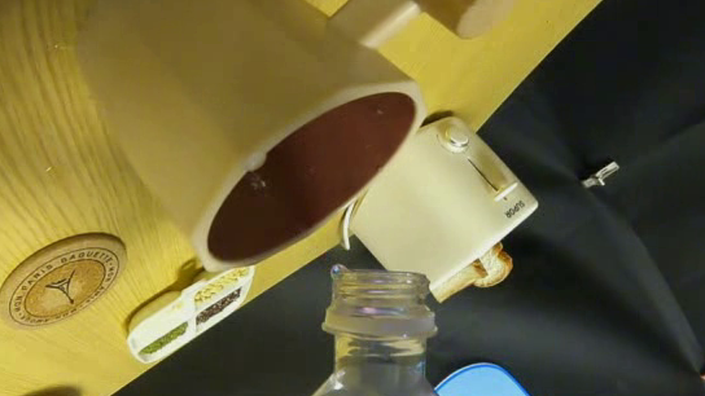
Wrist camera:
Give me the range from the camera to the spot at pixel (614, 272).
Roughly 0.990 meters from the viewpoint.
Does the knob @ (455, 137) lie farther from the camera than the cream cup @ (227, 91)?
yes
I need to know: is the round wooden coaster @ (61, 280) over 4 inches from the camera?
yes
